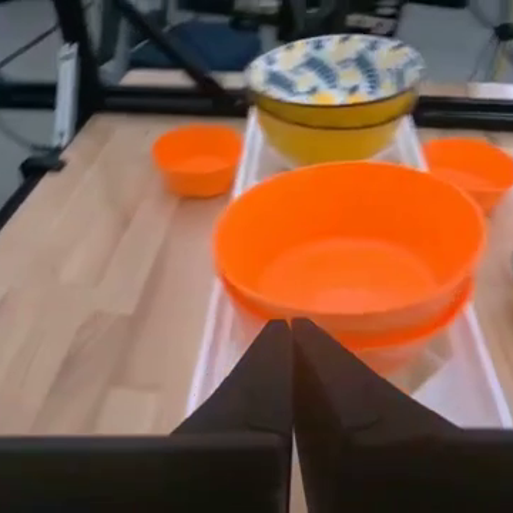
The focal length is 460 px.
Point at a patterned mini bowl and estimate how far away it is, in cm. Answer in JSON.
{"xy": [337, 80], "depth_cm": 36.7}
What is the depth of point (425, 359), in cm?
22.6
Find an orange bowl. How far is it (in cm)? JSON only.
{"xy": [466, 161], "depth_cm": 59.1}
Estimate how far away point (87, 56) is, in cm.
70.1
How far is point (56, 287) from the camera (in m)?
0.465
